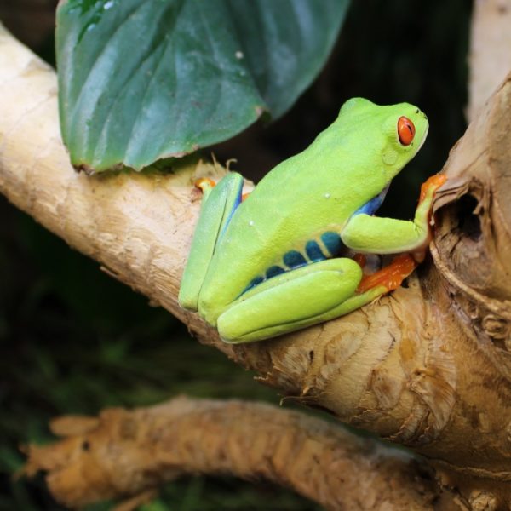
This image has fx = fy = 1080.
I'd like to know the distance between the thick wooden branch @ (x=226, y=449) and the red eyed tree frog @ (x=309, y=228). Answer in a sentence. A string stretched from the thick wooden branch @ (x=226, y=449) to the red eyed tree frog @ (x=309, y=228) would measure 6.6cm.
need width of the thick wooden branch @ (x=226, y=449)
Answer in a sentence. The span of the thick wooden branch @ (x=226, y=449) from edge to edge is 1.6cm.
Determine the length of the red eyed tree frog. Answer in a sentence. The length of the red eyed tree frog is about 5.5cm.
depth from camera for the red eyed tree frog
Answer in a sentence. Relative to the camera, the red eyed tree frog sits at a depth of 20.1cm.
